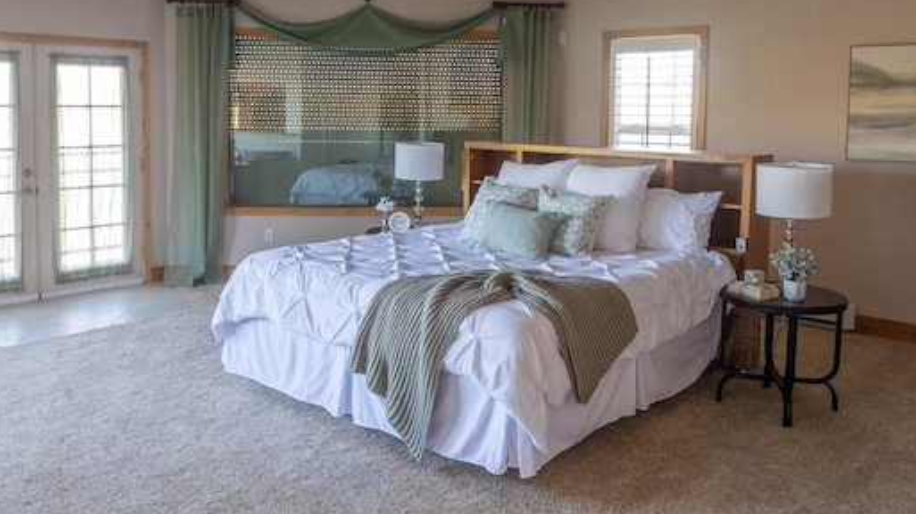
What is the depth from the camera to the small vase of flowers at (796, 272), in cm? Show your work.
Edges: (791, 243), (791, 302)
Real span parallel to the image plane: about 28.3 cm
Apparent span = 302 - 243 = 59 px
Focal length: about 740 px
Depth = focal length * real span / apparent span = 740 * 28.3 / 59 = 354.9 cm
